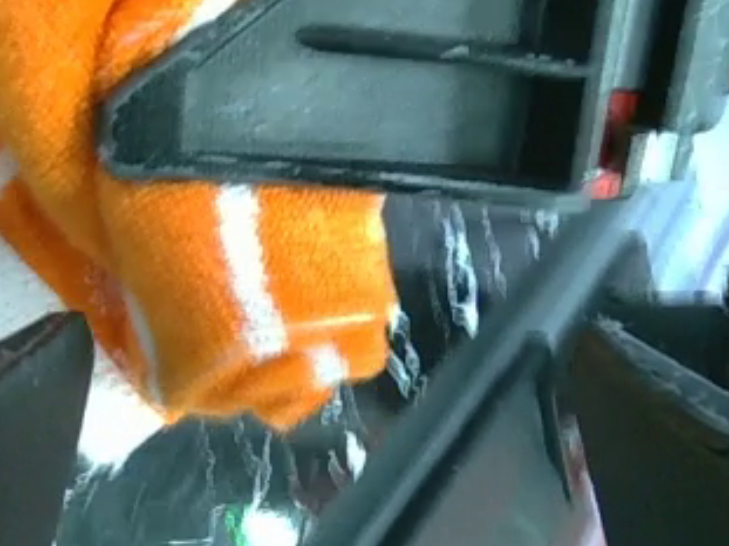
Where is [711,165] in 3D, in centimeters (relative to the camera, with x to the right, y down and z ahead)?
(29.3, -9.2, 77.5)

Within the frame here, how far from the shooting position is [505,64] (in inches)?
5.98

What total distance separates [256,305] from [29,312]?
5.8 centimetres

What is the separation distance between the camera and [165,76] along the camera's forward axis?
136 mm

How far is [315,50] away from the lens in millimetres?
144

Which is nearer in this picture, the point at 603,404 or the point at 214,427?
the point at 603,404

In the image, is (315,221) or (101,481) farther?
(101,481)

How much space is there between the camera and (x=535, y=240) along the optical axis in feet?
1.527

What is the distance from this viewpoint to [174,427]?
24.1 centimetres

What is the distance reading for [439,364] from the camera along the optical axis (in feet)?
1.221

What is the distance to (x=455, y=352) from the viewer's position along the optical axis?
385mm

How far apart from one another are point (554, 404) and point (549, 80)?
322 millimetres

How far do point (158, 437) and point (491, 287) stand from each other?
0.216 metres

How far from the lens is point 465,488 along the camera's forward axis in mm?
382

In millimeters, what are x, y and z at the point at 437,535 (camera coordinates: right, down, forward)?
(28, 101, 360)

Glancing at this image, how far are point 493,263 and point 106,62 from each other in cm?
30.2

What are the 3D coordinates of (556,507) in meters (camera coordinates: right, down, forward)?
(0.096, 0.117, 0.467)

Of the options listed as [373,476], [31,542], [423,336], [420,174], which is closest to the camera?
[31,542]

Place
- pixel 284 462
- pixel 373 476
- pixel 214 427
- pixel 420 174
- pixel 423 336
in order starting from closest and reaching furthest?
1. pixel 420 174
2. pixel 214 427
3. pixel 284 462
4. pixel 373 476
5. pixel 423 336

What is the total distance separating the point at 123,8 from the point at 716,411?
98mm

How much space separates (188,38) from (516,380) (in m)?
0.326

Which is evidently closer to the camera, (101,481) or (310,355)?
(310,355)

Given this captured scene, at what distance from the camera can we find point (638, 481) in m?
0.120
